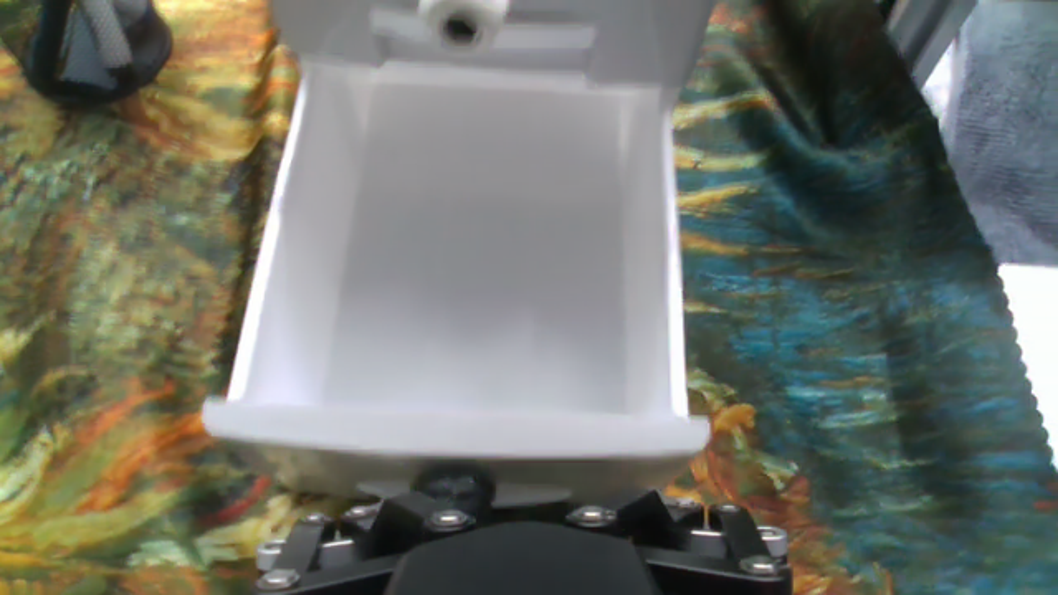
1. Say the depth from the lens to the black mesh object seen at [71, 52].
roughly 412 mm
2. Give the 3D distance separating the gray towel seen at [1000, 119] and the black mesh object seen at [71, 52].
roughly 500 mm
